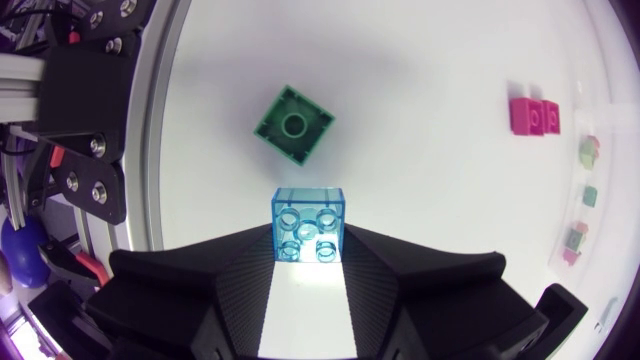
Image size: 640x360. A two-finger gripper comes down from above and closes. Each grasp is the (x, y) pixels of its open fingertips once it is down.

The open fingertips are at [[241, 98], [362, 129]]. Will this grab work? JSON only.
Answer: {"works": true}

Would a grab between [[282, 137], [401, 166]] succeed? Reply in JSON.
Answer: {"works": false, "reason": "finger_hits_object"}

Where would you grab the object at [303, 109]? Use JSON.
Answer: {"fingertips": [[257, 101], [332, 153]]}

